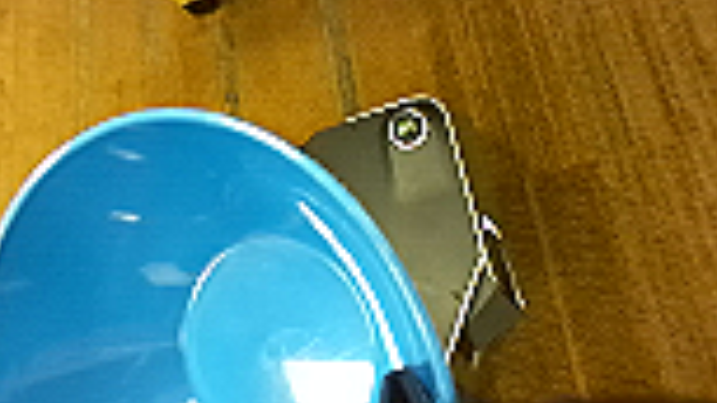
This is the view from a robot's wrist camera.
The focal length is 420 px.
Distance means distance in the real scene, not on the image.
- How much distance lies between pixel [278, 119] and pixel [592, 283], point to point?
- Approx. 74.7 centimetres.
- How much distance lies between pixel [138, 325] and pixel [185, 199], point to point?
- Approx. 6.4 centimetres.
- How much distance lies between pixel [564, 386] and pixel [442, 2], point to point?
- Approx. 77.1 centimetres.
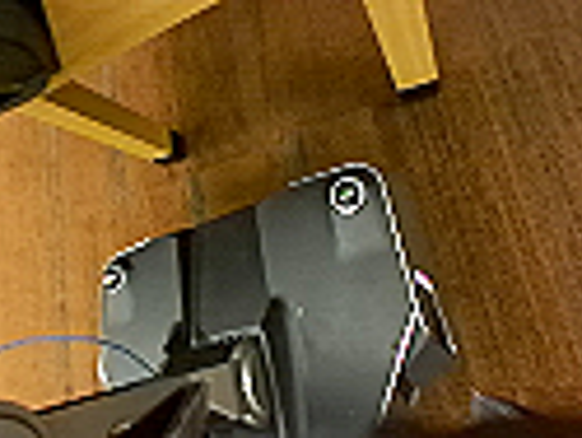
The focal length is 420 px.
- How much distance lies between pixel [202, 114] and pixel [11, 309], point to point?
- Approx. 105.2 centimetres.
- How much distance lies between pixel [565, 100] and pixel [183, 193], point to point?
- Approx. 90.2 centimetres.
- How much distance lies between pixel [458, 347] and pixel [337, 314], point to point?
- Approx. 32.7 centimetres.
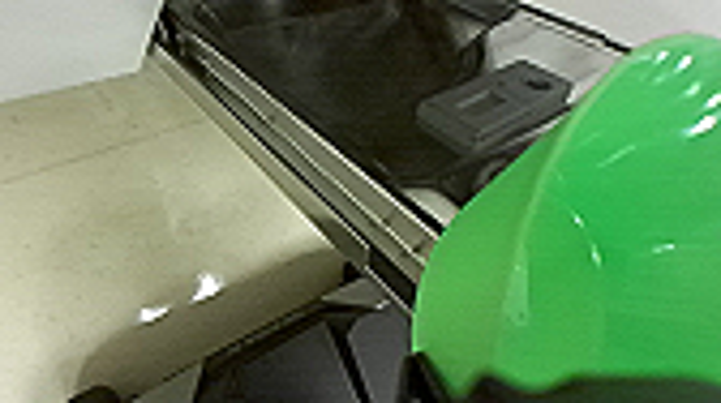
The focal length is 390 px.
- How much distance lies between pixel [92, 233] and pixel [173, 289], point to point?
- Approx. 18.2 centimetres.
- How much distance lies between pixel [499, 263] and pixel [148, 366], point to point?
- Approx. 86.2 centimetres.
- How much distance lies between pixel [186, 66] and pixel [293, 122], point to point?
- Approx. 23.2 centimetres.
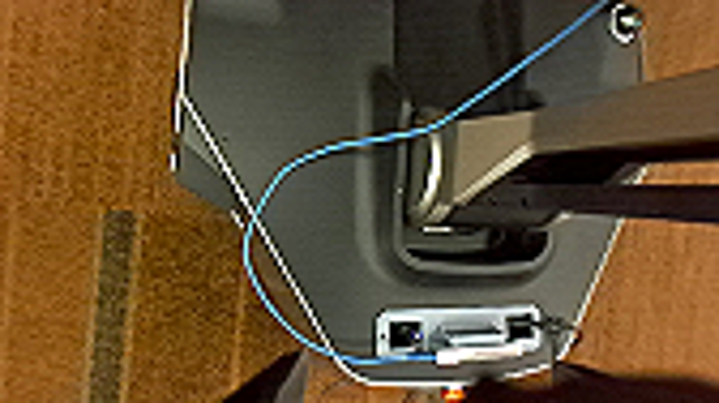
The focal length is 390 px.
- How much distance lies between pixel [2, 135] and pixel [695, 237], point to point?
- Approx. 155.8 centimetres.
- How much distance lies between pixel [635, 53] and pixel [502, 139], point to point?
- Approx. 45.1 centimetres.
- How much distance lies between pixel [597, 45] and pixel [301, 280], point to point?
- Approx. 53.6 centimetres.
